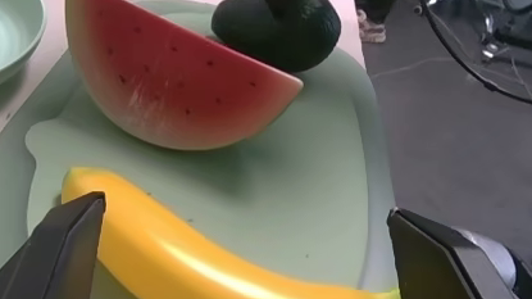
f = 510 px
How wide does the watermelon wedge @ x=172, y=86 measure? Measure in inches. Around 2.5 inches.
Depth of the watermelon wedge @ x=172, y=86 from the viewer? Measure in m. Around 0.263 metres.
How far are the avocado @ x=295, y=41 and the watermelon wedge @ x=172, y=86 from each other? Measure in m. Around 0.115 metres.
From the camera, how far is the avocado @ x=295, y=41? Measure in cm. Around 33.5 centimetres.
